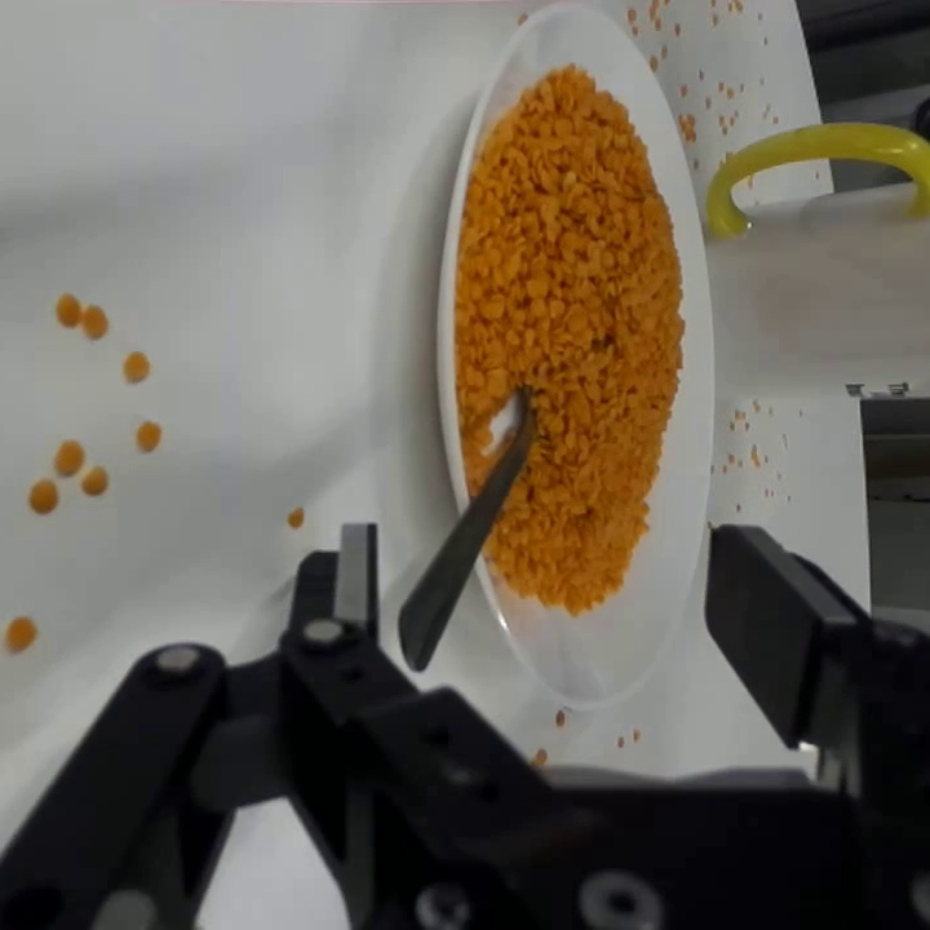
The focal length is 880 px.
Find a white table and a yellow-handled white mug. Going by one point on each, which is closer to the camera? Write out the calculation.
White table: at (207, 103), depth: about 14.5 cm
Yellow-handled white mug: at (833, 310), depth: about 32.1 cm
Depths: 14.5 < 32.1
Closer: white table
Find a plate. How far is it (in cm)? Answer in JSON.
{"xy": [630, 641], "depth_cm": 26.9}
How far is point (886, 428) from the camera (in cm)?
243.3
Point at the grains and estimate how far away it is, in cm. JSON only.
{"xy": [575, 257], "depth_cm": 21.9}
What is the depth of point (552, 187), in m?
0.22
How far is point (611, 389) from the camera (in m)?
0.24
